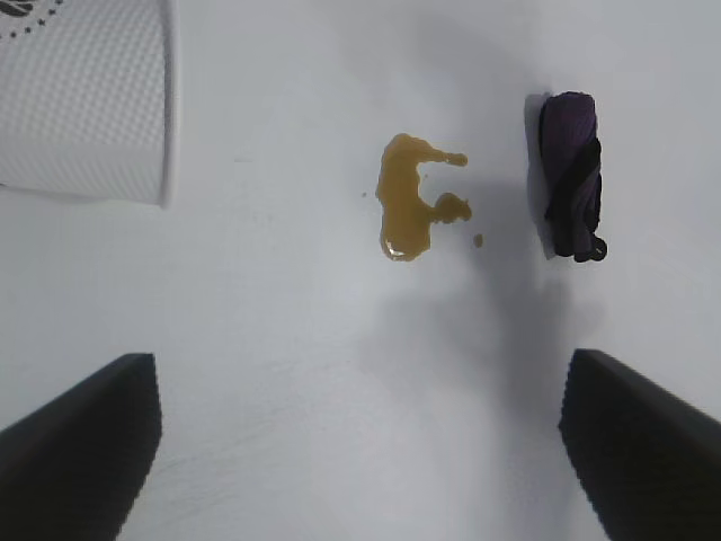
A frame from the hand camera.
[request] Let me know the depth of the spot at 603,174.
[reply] The camera is separated from the spot at 603,174 by 442 mm.
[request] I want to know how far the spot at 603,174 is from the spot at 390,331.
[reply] The distance separating the spot at 603,174 and the spot at 390,331 is roughly 206 mm.
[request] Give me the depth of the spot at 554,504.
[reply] The spot at 554,504 appears at a camera distance of 427 mm.
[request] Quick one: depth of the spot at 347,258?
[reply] In this image, the depth of the spot at 347,258 is roughly 363 mm.
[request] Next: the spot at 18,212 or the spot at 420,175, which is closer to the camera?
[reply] Of the spot at 18,212 and the spot at 420,175, the lower depth value goes to the spot at 18,212.
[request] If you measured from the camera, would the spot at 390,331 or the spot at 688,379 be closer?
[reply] Comparing the spot at 390,331 and the spot at 688,379, the smaller distance from the camera belongs to the spot at 390,331.
